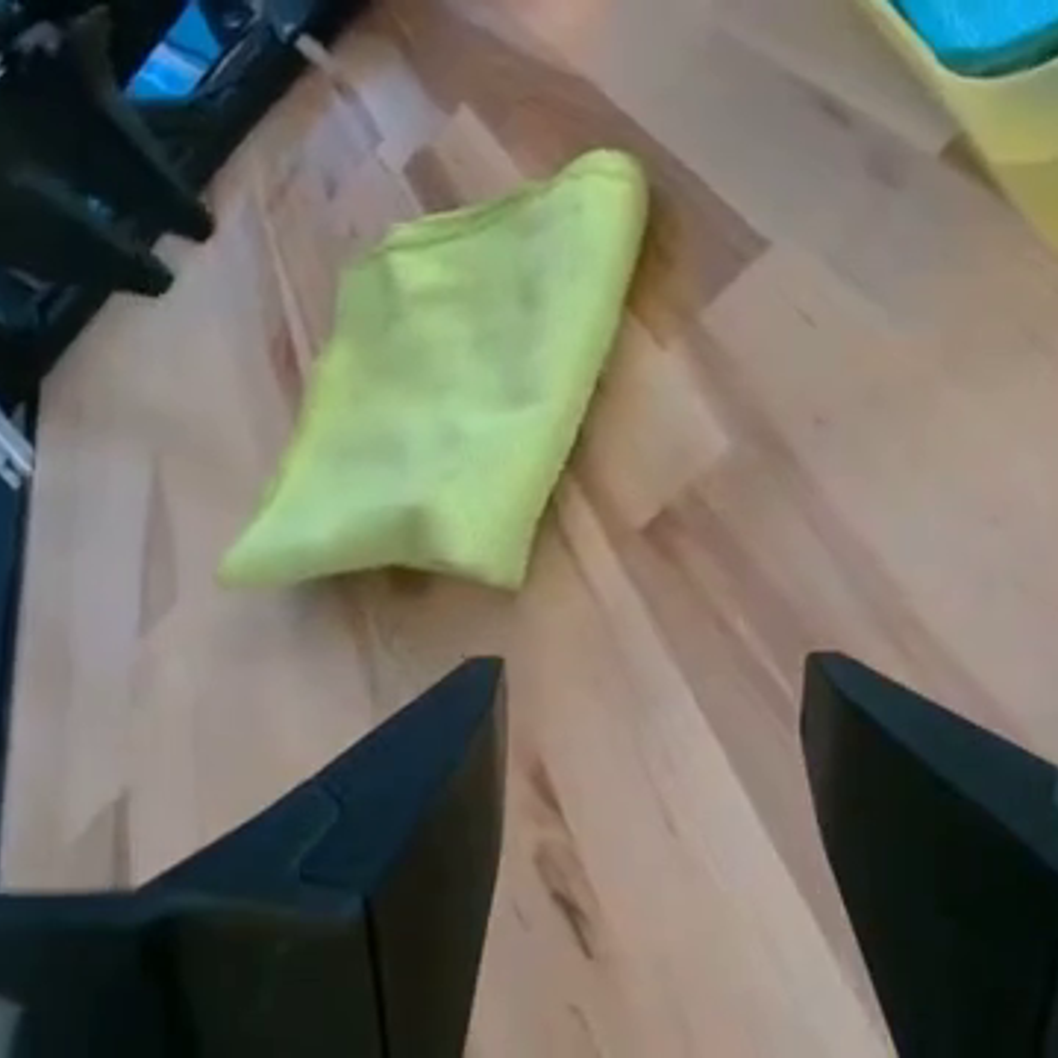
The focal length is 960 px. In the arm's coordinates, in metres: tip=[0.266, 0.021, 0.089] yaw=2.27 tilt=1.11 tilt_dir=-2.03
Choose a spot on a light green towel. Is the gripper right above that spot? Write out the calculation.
Light green towel: at (483, 295)
Spot straight below the gripper: (978, 881)
Gap right in the image ≈ -0.112 m
Gap up in the image ≈ 0.209 m
Image right, in the arm's axes = (cos(yaw), sin(yaw)) = (cos(2.27), sin(2.27)) = (-0.644, 0.765)
Image up, in the arm's axes = (-sin(yaw), cos(yaw)) = (-0.765, -0.644)
Move = gap right * image right + gap up * image up = -0.112 * (-0.644, 0.765) + 0.209 * (-0.765, -0.644) = (-0.088, -0.220) m
Goal = tip + move = (0.266, 0.021) + (-0.088, -0.220) = (0.178, -0.199) m
Length of the move = sqrt((-0.088)^2 + (-0.220)^2) = 0.237 m
Lined up (within 0.02 m)? 0.237 >= 0.02, so no
